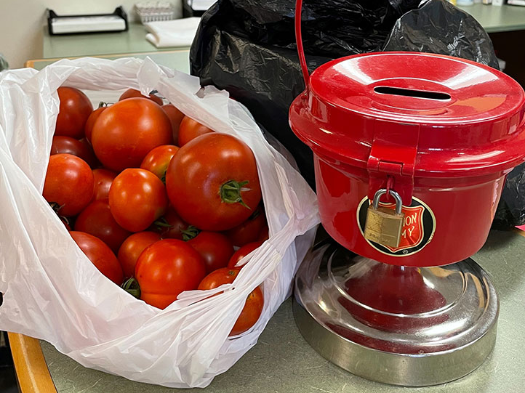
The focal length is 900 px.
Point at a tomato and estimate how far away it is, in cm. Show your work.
Location: (214, 182)
Endpoints: (206, 134), (221, 230)
Size in the image = sqrt((221 - 206)^2 + (230 - 134)^2) = 97 px
True size ≈ 10.1 cm
Depth = focal length * true size / size in the image = 900 * 10.1 / 97 = 93.7 cm
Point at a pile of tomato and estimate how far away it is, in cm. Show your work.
Location: (154, 196)
Endpoints: (58, 94), (261, 292)
Size in the image = sqrt((261 - 58)^2 + (292 - 94)^2) = 284 px
True size ≈ 30.0 cm
Depth = focal length * true size / size in the image = 900 * 30.0 / 284 = 95.1 cm
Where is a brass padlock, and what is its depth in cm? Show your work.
Location: (385, 221)
Endpoints: (383, 244), (386, 190)
Size in the image = sqrt((386 - 383)^2 + (244 - 190)^2) = 54 px
True size ≈ 4.8 cm
Depth = focal length * true size / size in the image = 900 * 4.8 / 54 = 80.0 cm
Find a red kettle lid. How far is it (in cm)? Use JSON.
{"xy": [416, 113], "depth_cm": 78.5}
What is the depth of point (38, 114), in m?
0.98
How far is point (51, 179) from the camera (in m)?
0.94
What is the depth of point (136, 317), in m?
0.85
